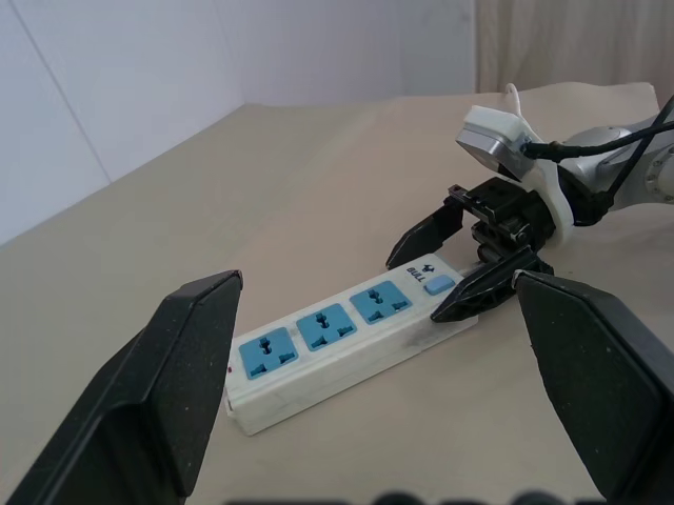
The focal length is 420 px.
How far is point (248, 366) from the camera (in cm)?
25.4
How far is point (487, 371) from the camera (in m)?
0.259
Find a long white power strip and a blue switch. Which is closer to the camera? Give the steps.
Long white power strip: at (314, 352), depth ≈ 25.5 cm
Blue switch: at (440, 283), depth ≈ 28.4 cm
Comparison: 25.5 < 28.4
Closer: long white power strip
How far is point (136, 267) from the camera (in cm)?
45.2
